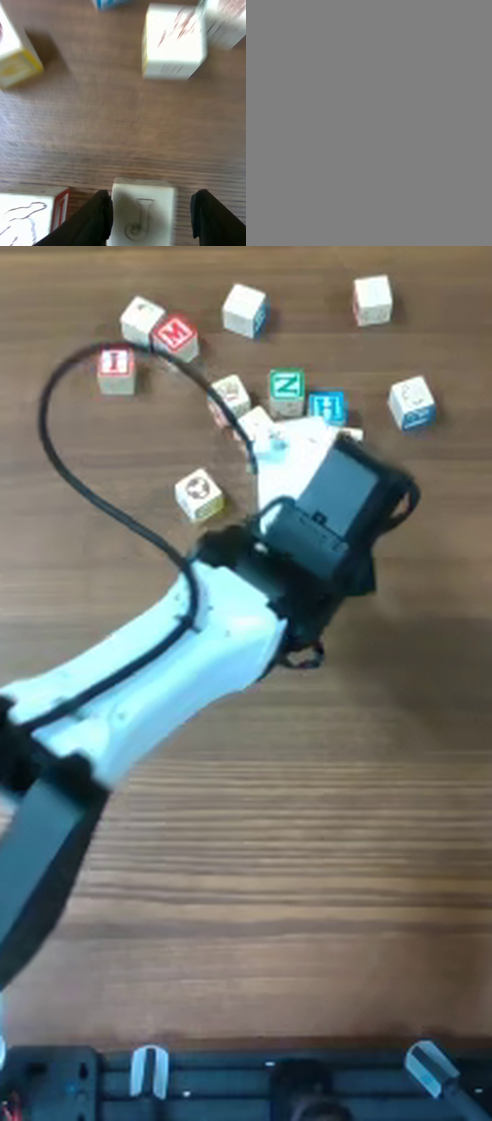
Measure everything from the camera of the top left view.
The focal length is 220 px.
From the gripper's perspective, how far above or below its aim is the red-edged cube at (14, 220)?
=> Down 0.4 inches.
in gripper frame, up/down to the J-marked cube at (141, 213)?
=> Down 0.5 inches.
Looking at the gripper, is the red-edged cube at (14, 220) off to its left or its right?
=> Left.
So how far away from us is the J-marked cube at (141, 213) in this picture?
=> About 4.1 inches.
